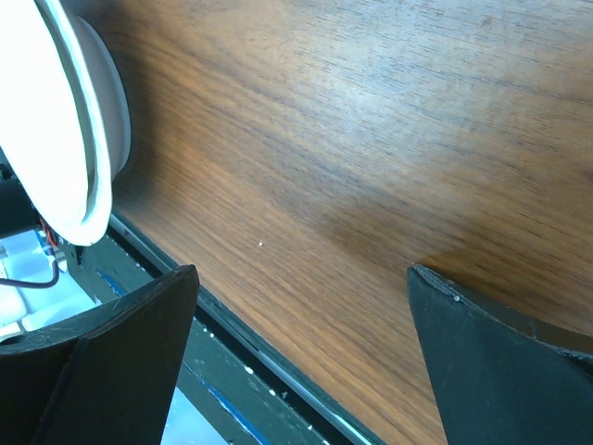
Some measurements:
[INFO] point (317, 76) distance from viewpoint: 0.148 metres.
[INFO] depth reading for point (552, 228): 0.114 metres.
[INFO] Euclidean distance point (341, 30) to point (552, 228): 0.101 metres.
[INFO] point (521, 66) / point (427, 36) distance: 0.030 metres.
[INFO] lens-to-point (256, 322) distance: 0.240 metres.
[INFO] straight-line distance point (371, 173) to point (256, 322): 0.137 metres.
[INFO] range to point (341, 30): 0.135 metres.
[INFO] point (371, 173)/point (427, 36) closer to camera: Point (427, 36).
